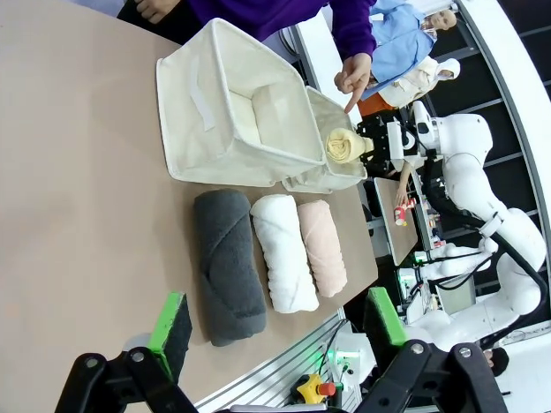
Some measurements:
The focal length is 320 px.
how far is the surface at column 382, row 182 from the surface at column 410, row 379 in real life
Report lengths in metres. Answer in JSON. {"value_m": 2.219}
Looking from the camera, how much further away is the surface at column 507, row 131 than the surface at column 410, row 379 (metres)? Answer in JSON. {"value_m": 2.907}
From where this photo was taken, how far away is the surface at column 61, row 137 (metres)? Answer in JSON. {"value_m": 0.313}
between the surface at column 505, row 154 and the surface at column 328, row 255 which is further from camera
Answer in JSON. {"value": "surface at column 505, row 154"}
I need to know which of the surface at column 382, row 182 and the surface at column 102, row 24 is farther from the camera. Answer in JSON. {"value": "surface at column 382, row 182"}
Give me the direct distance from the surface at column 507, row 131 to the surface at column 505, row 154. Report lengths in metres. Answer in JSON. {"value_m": 0.273}
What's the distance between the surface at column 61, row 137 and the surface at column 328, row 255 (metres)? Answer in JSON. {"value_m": 0.558}
